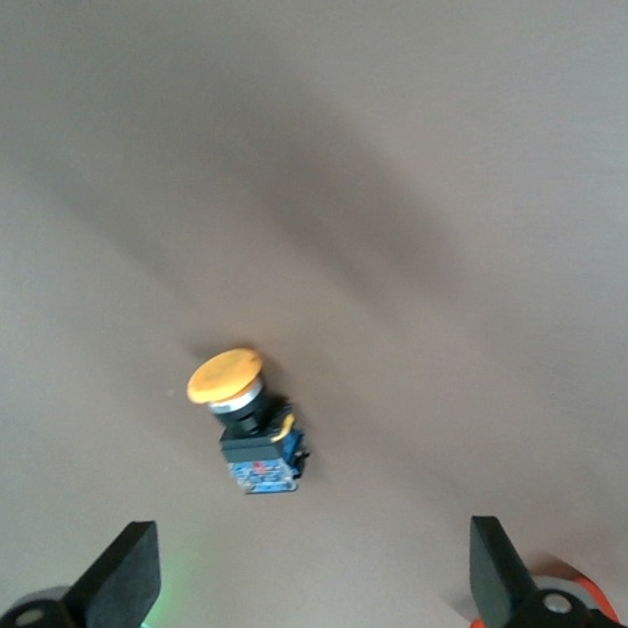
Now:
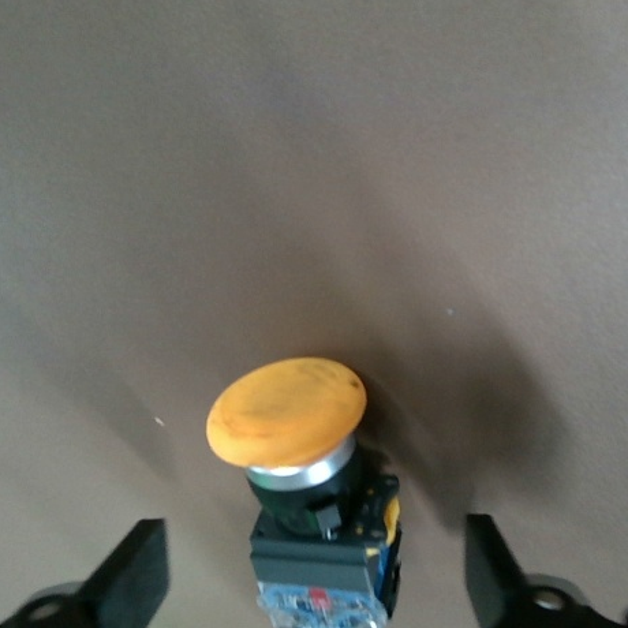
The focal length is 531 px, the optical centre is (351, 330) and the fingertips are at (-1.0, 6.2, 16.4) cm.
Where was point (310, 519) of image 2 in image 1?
[240, 425]
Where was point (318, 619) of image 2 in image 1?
[261, 478]
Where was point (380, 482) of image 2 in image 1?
[282, 407]
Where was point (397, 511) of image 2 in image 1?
[292, 420]
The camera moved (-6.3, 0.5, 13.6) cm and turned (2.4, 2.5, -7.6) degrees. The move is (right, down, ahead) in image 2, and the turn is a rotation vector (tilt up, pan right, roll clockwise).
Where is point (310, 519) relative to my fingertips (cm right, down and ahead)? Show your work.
Same point in image 1: (240, 425)
Lens distortion: small
With the camera's turn undone = (240, 425) rotated by (-2.4, -2.5, 7.6) degrees = (201, 432)
Disparity in x = 201 - 310 = -109 px
Pixels from centre = 201 - 351 = -150 px
Depth = (focal length * move right - pixels from centre * move ahead) / disparity = (531 * (-6.3) - (-150) * 13.6) / (-109) = (-3345.3 - (-2040)) / (-109) = -1305.3 / (-109) = 12.0 cm
Right of the camera = (x - centre x) * depth / focal length = (310 - 351) * 12.0 / 531 = -0.9 cm
Down from the camera = (y - centre y) * depth / focal length = (519 - 330) * 12.0 / 531 = 4.3 cm
Offset = (right, down, depth) - fingertips = (-0.9, 4.3, 12.0) - (-1.0, 6.2, 16.4) = (0.1, -1.9, -4.4) cm
Between the fingers? no
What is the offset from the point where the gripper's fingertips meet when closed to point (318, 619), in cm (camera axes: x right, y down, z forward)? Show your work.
Same point in image 1: (261, 478)
Lens distortion: small
With the camera's turn undone = (261, 478) rotated by (-2.4, -2.5, 7.6) degrees = (215, 489)
Disparity in y = 489 - 619 = -130 px
Pixels from centre = 489 - 330 = 159 px
Depth = (focal length * move down - pixels from centre * move ahead) / disparity = (531 * 0.5 - 159 * 13.6) / (-130) = (265.5 - 2162.4) / (-130) = -1896.9 / (-130) = 14.6 cm
Right of the camera = (x - centre x) * depth / focal length = (318 - 351) * 14.6 / 531 = -0.9 cm
Down from the camera = (y - centre y) * depth / focal length = (619 - 330) * 14.6 / 531 = 7.9 cm
Offset = (right, down, depth) - fingertips = (-0.9, 7.9, 14.6) - (-1.0, 6.2, 16.4) = (0.1, 1.7, -1.8) cm
Between the fingers? maybe
